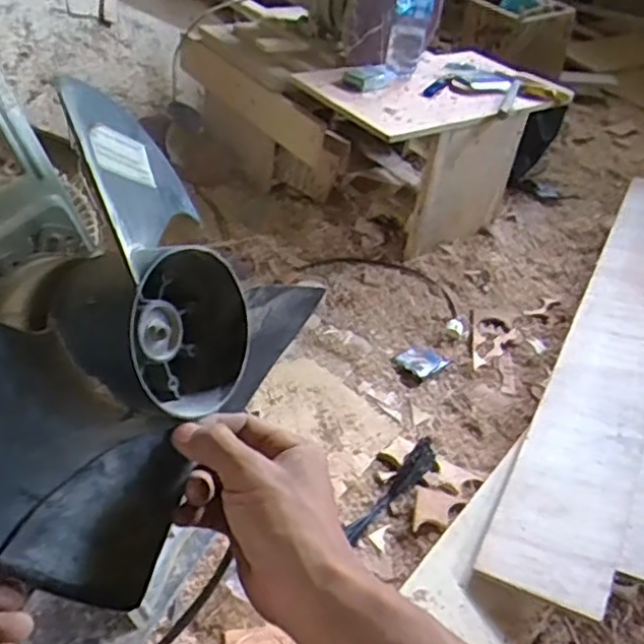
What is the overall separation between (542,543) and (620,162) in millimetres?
1478

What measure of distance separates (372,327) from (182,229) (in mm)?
531

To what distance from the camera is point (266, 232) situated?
1554 mm

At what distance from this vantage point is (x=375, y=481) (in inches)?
40.94

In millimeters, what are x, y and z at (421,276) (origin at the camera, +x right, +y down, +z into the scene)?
(215, -98, 1465)

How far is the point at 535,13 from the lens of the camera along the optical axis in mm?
2048

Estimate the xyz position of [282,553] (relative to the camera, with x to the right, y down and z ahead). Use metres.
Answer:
(-0.019, 0.112, 0.326)

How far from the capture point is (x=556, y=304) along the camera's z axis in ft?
4.694

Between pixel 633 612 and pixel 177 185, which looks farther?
pixel 633 612

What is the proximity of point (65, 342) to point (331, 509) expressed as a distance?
0.171 meters

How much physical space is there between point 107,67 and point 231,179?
0.573 metres

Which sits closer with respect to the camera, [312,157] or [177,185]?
[177,185]

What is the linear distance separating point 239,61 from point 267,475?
148.1 centimetres

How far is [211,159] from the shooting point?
5.850ft

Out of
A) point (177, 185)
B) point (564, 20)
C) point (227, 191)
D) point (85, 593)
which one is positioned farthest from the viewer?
point (564, 20)

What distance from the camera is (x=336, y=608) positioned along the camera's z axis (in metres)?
0.315

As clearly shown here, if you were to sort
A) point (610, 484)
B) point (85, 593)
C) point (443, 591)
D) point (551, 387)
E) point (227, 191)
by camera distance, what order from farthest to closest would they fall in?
point (227, 191) > point (551, 387) > point (610, 484) > point (443, 591) > point (85, 593)

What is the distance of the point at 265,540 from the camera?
0.330 metres

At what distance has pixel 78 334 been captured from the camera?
1.204 feet

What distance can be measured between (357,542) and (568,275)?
88.2 cm

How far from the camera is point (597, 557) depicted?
2.926 ft

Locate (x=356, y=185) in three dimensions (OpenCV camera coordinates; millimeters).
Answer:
(86, -345, 1700)

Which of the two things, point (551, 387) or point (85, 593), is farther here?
point (551, 387)
